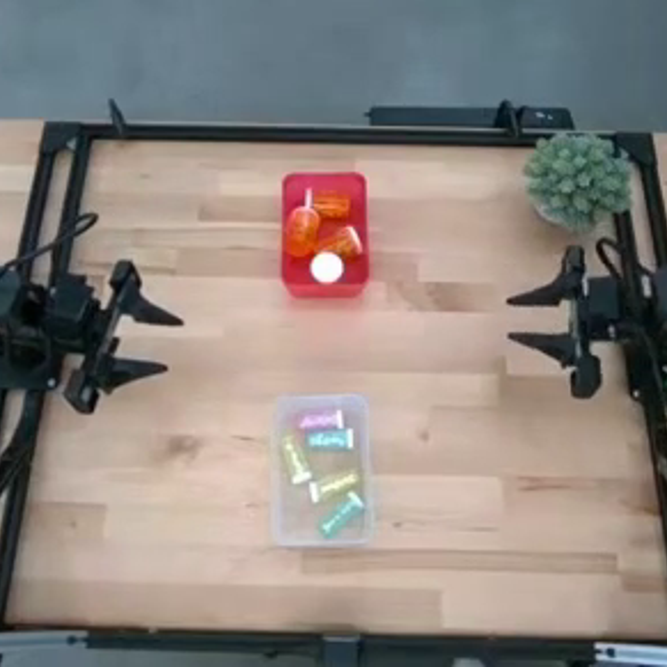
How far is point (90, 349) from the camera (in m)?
0.832
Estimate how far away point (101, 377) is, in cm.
81.7
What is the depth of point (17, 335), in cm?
85.1
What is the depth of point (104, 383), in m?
0.826
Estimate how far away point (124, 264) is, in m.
0.877
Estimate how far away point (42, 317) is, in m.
0.845
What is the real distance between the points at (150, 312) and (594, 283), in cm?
51.9
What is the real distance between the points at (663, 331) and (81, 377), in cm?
67.3
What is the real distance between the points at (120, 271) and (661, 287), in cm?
61.9
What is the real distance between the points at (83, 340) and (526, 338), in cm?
52.3
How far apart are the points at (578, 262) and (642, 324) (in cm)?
10.4
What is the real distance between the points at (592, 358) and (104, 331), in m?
0.571
